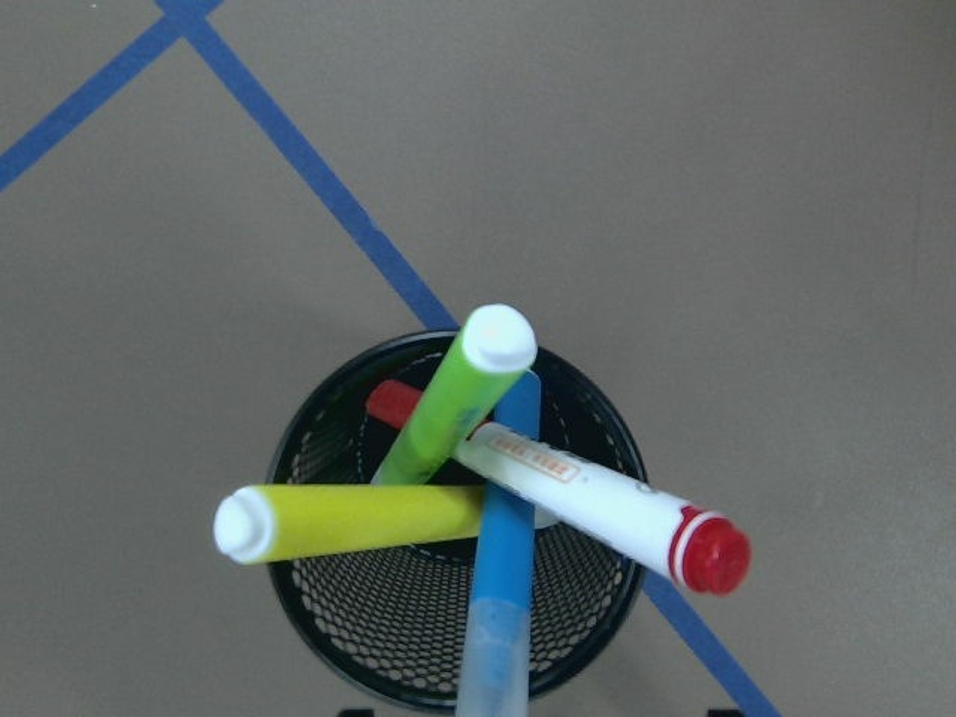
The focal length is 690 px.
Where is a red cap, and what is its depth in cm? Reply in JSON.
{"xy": [714, 563], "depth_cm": 12.5}
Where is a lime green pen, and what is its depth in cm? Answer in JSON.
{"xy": [493, 350], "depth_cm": 13.7}
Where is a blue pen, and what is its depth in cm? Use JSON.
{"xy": [493, 686], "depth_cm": 14.1}
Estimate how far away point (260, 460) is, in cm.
25.4
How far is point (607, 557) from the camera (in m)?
0.177
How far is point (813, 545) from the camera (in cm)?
25.5
